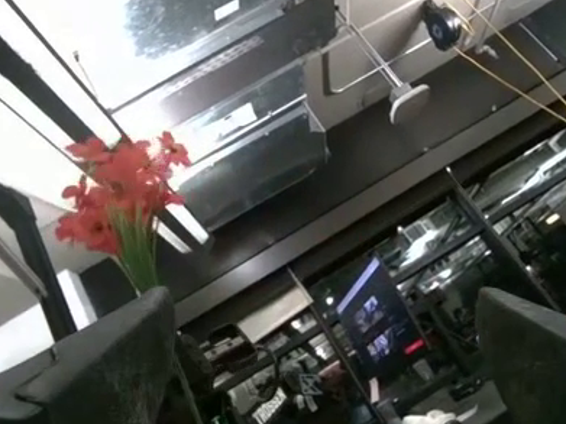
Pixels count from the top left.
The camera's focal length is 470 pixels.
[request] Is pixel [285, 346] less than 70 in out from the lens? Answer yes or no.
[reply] No.
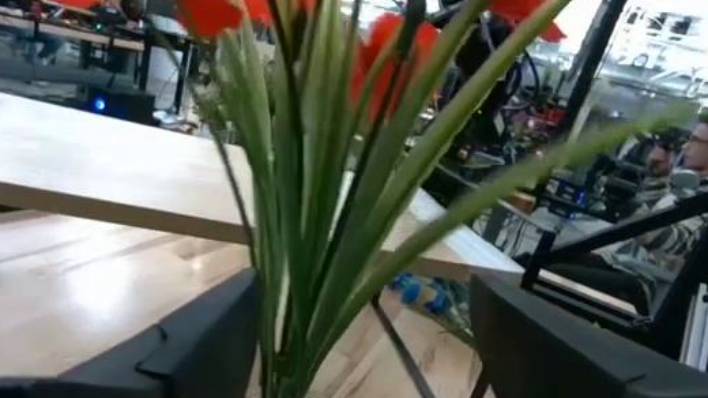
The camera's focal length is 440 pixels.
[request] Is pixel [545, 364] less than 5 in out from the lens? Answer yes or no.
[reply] Yes.
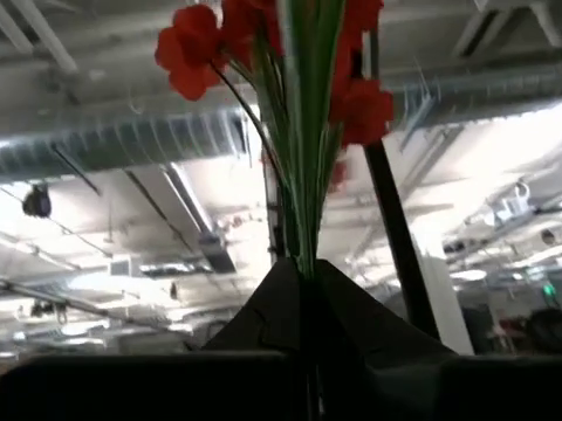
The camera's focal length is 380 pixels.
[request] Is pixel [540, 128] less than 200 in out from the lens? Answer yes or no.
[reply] Yes.
